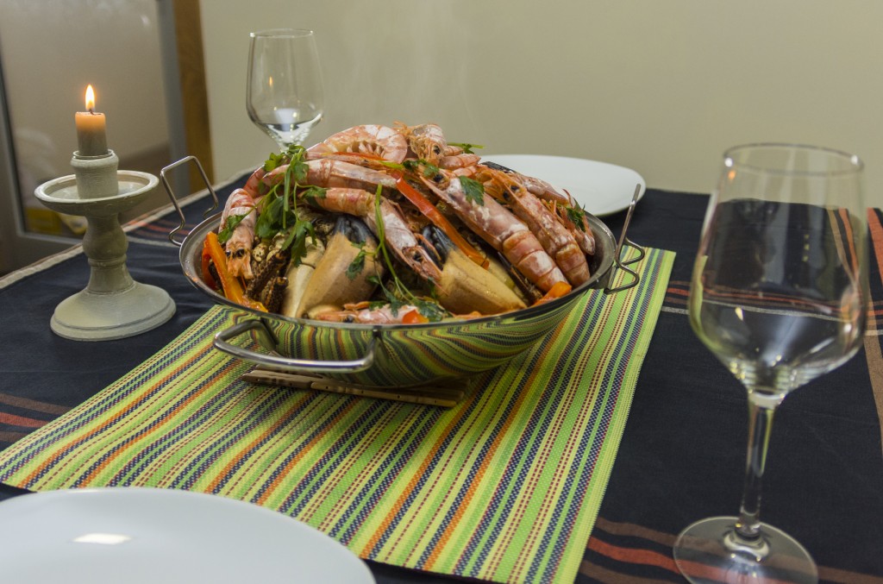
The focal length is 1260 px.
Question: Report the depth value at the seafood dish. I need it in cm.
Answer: About 88.5 centimeters

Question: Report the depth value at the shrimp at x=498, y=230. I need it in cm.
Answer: About 91.1 centimeters

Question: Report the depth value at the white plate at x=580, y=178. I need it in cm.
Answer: About 134.1 centimeters

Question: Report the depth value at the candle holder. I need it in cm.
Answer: About 102.0 centimeters

